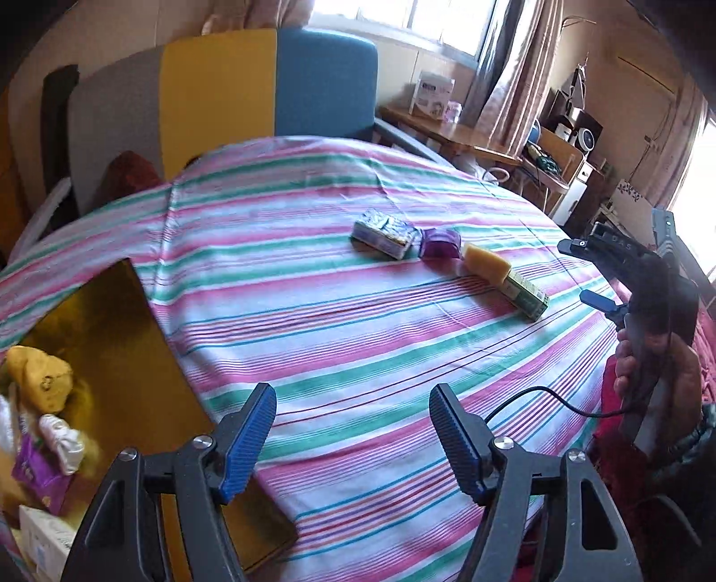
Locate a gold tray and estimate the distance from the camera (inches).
(134, 358), 7.5 inches
